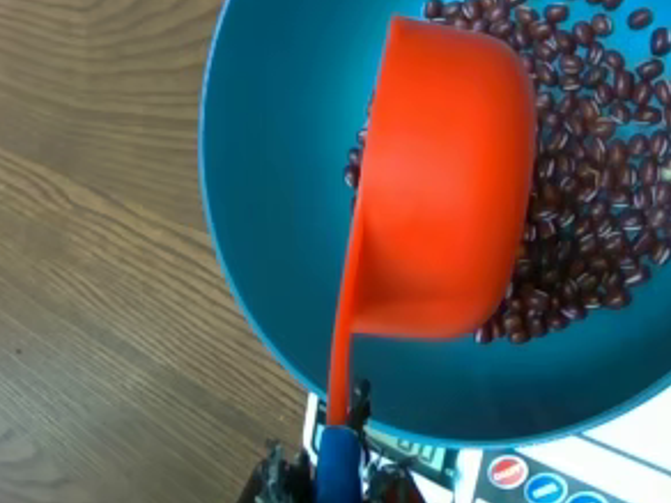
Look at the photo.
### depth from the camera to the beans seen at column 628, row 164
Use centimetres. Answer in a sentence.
Seen from the camera, the beans seen at column 628, row 164 lie at a depth of 21.1 cm.

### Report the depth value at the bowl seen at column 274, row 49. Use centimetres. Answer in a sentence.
The depth of the bowl seen at column 274, row 49 is 24.0 cm.

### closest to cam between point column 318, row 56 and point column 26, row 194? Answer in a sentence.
Point column 318, row 56 and point column 26, row 194 differ in depth, and the closer of them is point column 318, row 56.

